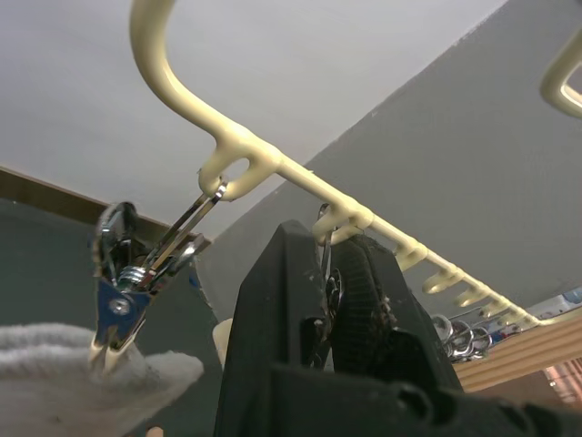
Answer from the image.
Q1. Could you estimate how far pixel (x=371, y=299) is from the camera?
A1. Looks like 71 millimetres.

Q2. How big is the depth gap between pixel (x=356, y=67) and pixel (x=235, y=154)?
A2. It's 679 millimetres farther away.

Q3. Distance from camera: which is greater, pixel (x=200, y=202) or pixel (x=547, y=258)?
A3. Pixel (x=547, y=258), I'd say.

